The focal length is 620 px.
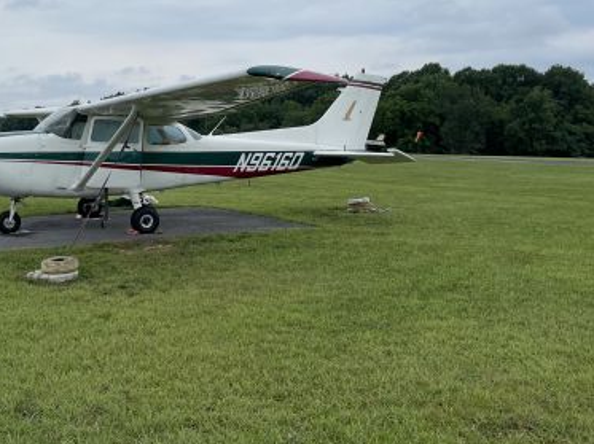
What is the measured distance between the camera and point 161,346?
486 centimetres

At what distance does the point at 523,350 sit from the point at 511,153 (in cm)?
8185

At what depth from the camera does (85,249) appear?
9.18m

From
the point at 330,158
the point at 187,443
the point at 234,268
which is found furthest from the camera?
the point at 330,158

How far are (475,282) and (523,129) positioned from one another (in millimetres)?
79721

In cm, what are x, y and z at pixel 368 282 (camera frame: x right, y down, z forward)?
(79, 67, 724)

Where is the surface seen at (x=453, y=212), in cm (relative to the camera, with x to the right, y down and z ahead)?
(335, -24, 1408)

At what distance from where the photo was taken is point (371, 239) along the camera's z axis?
403 inches

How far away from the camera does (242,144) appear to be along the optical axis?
12.8 meters

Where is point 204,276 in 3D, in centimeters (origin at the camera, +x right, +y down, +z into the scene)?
(-114, 66, 753)

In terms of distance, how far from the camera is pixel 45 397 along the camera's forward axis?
3.83 metres

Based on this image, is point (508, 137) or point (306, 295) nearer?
point (306, 295)

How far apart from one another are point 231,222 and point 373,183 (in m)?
11.5

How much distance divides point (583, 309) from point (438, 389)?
283cm

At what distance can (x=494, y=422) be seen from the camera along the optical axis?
3.87 metres

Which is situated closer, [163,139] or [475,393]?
[475,393]

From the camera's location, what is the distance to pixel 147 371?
14.2 feet

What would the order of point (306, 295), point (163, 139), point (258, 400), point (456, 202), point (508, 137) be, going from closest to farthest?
point (258, 400)
point (306, 295)
point (163, 139)
point (456, 202)
point (508, 137)

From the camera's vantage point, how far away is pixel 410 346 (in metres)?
5.11

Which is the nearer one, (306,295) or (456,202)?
(306,295)

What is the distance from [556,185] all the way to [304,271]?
58.6 ft

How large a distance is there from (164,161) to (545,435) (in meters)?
9.17

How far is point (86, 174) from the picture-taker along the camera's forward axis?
10371 mm
